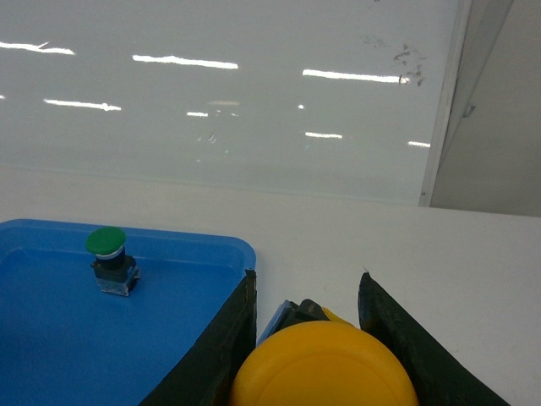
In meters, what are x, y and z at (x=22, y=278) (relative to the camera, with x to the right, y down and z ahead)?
(-0.291, 0.074, 0.390)

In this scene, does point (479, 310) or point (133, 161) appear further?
point (133, 161)

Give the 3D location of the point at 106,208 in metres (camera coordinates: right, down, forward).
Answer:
(-0.251, -0.007, 0.499)

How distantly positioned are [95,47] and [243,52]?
22.3 centimetres

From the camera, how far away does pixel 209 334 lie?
0.240ft

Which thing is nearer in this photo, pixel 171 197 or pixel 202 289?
pixel 202 289

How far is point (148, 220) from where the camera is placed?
19.08 inches

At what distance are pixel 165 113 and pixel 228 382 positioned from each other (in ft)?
1.763

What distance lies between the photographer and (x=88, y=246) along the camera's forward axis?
0.335 meters

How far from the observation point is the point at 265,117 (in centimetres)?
53.6

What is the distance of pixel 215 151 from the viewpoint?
55.6cm

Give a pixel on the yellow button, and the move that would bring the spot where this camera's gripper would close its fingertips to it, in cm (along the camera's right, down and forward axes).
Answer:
(325, 368), offset (0.0, 0.7, -3.6)

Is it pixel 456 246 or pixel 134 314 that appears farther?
pixel 456 246

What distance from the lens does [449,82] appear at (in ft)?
1.711

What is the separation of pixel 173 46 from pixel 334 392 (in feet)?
1.798

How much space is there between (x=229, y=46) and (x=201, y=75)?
0.196ft

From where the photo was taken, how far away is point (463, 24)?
0.495m

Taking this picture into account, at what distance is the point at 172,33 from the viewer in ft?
1.630
